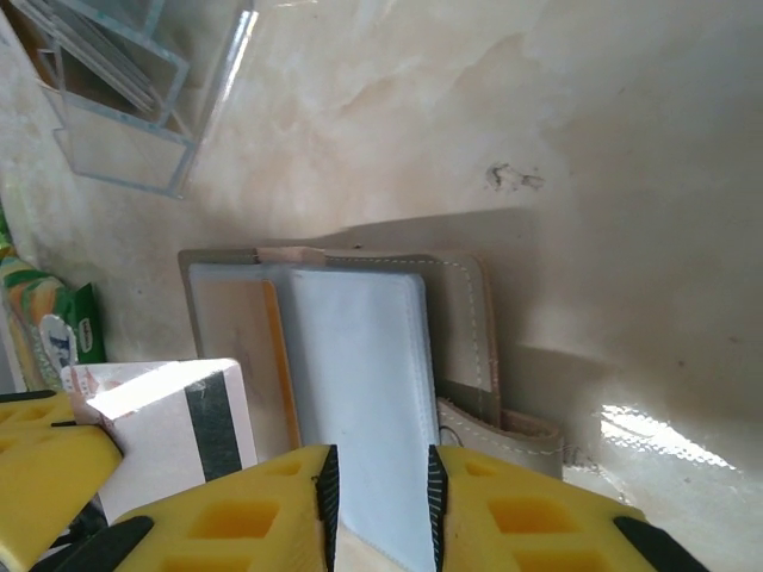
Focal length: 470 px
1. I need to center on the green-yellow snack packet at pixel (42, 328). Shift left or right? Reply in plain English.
The green-yellow snack packet at pixel (42, 328) is positioned to the gripper's left.
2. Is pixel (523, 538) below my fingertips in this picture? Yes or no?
Yes.
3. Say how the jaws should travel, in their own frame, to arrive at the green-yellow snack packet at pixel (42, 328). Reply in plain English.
The TCP reaches the green-yellow snack packet at pixel (42, 328) after a tool-frame translation of 9.1 inches to the left, 3.5 inches down and 8.1 inches forward.
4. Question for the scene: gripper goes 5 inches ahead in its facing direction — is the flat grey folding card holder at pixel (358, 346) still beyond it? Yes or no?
no
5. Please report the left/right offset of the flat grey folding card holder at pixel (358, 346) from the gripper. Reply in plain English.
In the left-right direction, the flat grey folding card holder at pixel (358, 346) is displaced from the claw by 0.3 inches to the left.
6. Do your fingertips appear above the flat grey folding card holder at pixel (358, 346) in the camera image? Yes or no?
No.
